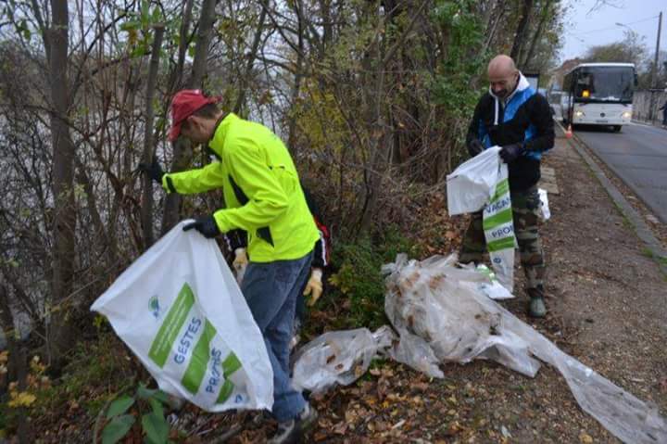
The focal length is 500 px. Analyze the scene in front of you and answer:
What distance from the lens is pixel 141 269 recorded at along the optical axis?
224 cm

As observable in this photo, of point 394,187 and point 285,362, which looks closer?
point 285,362

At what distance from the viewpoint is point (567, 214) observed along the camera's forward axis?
638 centimetres

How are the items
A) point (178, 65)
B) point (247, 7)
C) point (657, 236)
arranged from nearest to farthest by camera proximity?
point (178, 65)
point (247, 7)
point (657, 236)

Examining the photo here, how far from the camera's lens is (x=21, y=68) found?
3.19m

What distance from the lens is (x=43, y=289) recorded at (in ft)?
11.8

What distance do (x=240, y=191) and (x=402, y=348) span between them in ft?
4.84

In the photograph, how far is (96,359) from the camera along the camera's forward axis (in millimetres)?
3188

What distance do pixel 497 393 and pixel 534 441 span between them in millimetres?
355

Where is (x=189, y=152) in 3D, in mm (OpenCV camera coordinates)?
(-788, -380, 2758)

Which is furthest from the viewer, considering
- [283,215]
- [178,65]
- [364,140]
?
[364,140]

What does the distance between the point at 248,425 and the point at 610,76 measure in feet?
73.2

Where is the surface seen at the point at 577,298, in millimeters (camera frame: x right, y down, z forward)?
(1913, 595, 3951)

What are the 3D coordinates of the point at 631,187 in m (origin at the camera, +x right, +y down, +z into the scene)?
(5.46, -0.63, 9.24)

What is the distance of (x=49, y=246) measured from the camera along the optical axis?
135 inches

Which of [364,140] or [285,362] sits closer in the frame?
[285,362]

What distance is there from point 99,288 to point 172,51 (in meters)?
1.53

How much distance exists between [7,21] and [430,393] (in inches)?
126

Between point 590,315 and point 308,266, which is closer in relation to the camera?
point 308,266

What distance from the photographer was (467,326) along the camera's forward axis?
3104mm

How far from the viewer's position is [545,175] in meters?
8.70

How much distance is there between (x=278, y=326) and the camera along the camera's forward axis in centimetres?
262

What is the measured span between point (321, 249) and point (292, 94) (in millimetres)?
1724
